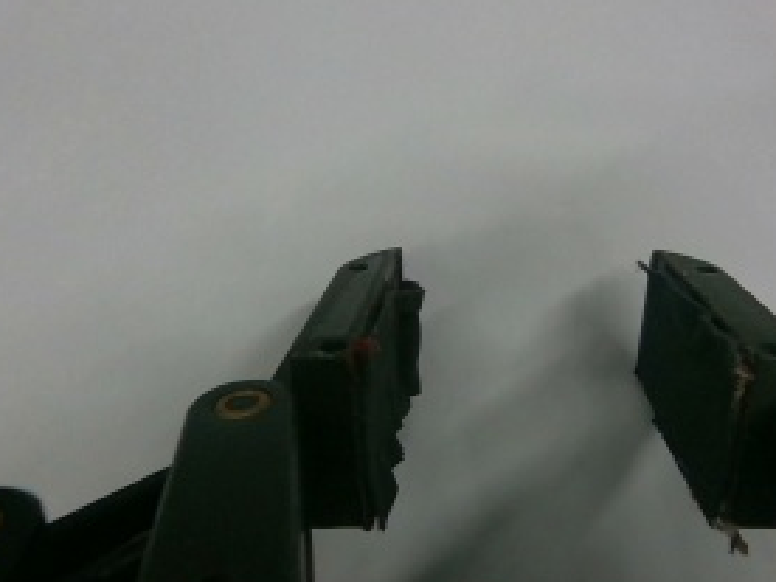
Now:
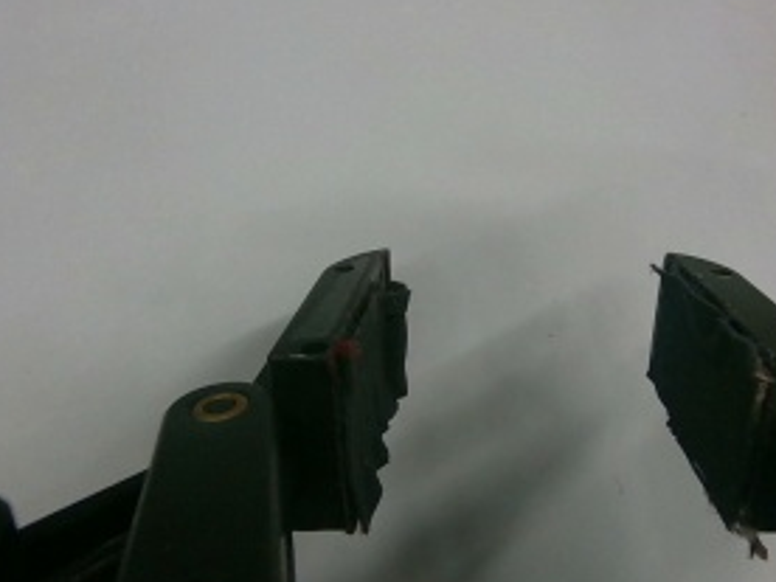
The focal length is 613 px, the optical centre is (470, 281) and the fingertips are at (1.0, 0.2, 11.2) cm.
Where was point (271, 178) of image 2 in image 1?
[309, 153]
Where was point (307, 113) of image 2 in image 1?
[348, 82]
